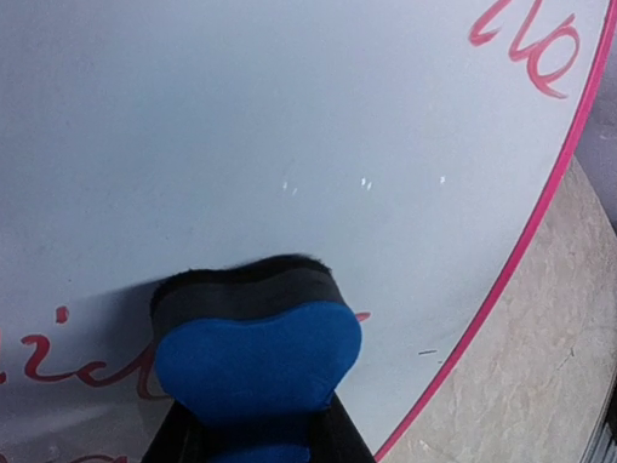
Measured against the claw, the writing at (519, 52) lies right.
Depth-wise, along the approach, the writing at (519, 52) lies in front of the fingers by two centimetres.
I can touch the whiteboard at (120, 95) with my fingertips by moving two centimetres left, seven centimetres up and zero centimetres back.
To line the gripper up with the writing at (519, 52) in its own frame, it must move eight centimetres up.
